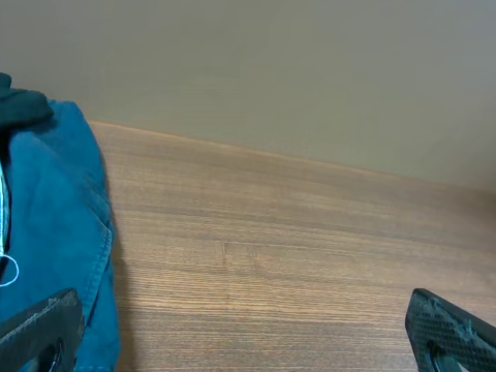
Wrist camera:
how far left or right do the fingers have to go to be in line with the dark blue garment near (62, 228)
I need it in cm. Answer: left 14.7 centimetres
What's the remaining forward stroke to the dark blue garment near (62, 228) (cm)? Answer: about 15.2 centimetres
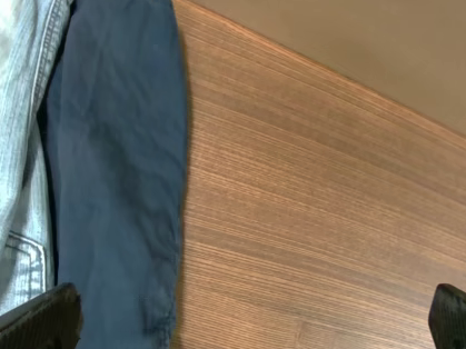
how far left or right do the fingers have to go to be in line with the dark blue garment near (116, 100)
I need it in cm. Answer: left 11.9 centimetres
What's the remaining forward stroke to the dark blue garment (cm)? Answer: about 22.7 centimetres
